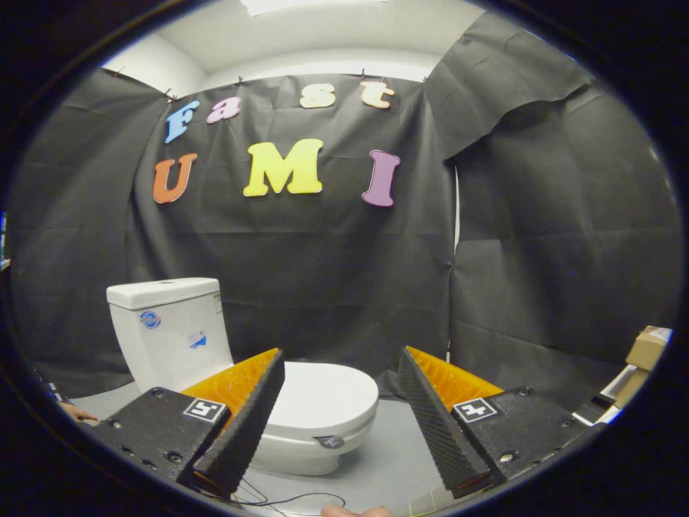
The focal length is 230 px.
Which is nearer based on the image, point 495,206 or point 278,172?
point 495,206

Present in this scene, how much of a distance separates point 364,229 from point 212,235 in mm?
754

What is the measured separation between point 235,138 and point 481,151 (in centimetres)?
114.7

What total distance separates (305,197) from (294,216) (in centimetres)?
11.3

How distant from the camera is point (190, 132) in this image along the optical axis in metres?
0.917

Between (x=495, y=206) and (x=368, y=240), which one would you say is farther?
(x=368, y=240)

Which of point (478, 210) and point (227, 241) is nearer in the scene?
point (478, 210)

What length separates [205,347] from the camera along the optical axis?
535mm

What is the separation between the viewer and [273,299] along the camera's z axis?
108.2 centimetres

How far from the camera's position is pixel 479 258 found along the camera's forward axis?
0.753 m

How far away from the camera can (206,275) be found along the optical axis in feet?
3.437

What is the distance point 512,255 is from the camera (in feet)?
1.893

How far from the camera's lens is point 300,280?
1076 millimetres

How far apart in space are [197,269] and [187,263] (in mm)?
78

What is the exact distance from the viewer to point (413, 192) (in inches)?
39.76

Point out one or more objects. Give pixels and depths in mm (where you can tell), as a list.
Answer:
- lid [321, 395]
- cloth wall [339, 287]: 1092 mm
- floor [393, 459]
- toilet [181, 345]: 436 mm

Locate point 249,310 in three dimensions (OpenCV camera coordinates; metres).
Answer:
(-0.485, 0.303, 1.084)

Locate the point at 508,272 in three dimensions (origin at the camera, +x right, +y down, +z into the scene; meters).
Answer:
(0.515, 0.049, 0.592)
